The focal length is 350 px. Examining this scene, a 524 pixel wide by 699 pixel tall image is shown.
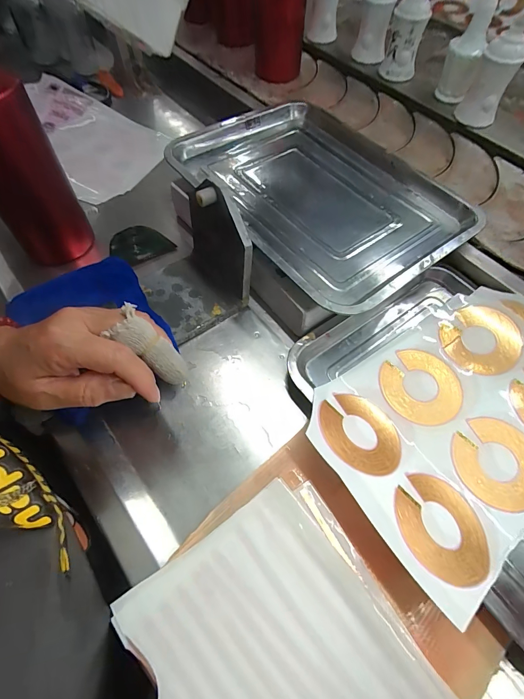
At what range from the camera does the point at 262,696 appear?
0.237m

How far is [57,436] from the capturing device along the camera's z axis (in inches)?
12.64

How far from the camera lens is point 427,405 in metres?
0.351

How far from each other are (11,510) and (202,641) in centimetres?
16.0

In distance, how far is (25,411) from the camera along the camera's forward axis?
0.307 metres

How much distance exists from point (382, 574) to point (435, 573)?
0.043 m

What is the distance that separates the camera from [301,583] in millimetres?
270

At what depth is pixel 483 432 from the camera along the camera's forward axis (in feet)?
1.112

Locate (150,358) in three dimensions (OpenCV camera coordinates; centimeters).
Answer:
(-7.8, 0.6, 24.5)

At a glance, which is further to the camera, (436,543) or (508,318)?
(508,318)

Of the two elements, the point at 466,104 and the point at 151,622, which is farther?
the point at 466,104

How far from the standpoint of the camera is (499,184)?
0.496m

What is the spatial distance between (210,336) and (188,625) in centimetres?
25.4

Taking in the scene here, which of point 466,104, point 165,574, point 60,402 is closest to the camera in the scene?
point 60,402

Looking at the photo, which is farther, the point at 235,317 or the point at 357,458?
the point at 235,317

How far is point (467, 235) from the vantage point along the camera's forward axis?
390 millimetres

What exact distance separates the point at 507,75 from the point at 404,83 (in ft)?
0.597

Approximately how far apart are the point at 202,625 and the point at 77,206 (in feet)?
1.426

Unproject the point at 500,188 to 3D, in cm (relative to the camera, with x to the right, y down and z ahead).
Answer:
(33.9, -22.8, 49.2)

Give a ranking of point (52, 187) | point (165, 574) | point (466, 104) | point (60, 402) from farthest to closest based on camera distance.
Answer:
point (466, 104) → point (52, 187) → point (165, 574) → point (60, 402)

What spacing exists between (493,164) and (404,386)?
406 mm

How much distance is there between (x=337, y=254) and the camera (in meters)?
0.395

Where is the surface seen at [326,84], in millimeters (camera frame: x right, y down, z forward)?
(117, -481, 636)
